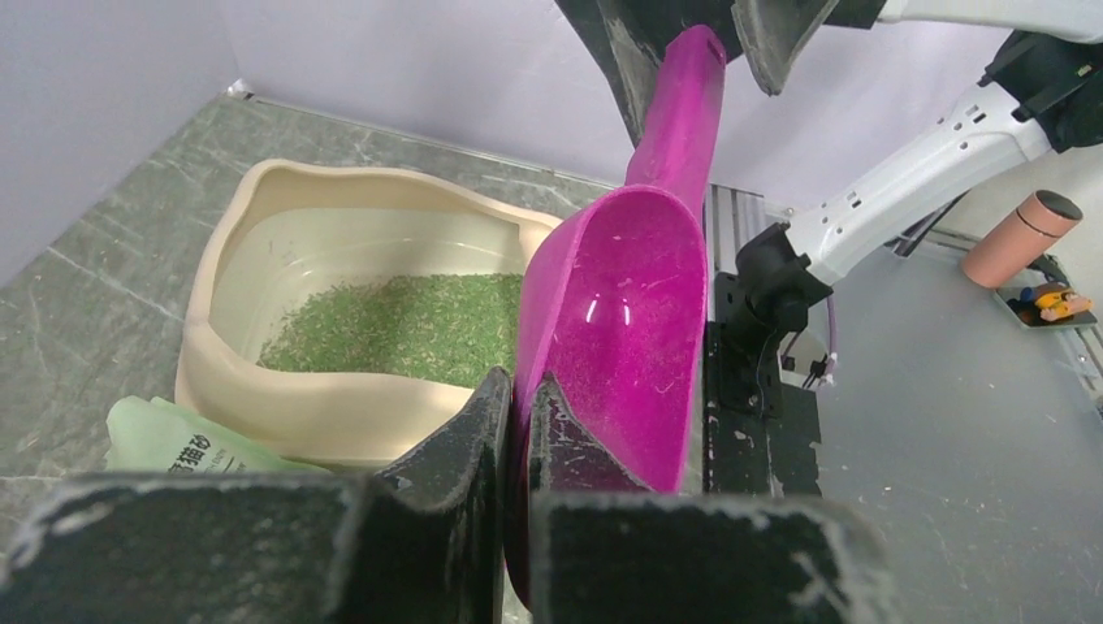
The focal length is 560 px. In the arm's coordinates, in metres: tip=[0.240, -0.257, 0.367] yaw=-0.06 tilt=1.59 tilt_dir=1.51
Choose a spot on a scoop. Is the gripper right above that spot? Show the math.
Scoop: at (614, 289)
Going straight down, the gripper lands at: (527, 381)
Offset right in the image ≈ 0.028 m
Offset up in the image ≈ 0.045 m
Image right, in the arm's axes = (cos(yaw), sin(yaw)) = (cos(-0.06), sin(-0.06)) = (0.998, -0.060)
Image up, in the arm's axes = (-sin(yaw), cos(yaw)) = (0.060, 0.998)
Move = offset right * image right + offset up * image up = 0.028 * (0.998, -0.060) + 0.045 * (0.060, 0.998) = (0.031, 0.043) m
Target = tip + move = (0.240, -0.257) + (0.031, 0.043) = (0.271, -0.214) m
Length of the move = sqrt(0.031^2 + 0.043^2) = 0.053 m
Lined up (within 0.02 m)? 0.053 >= 0.02, so no
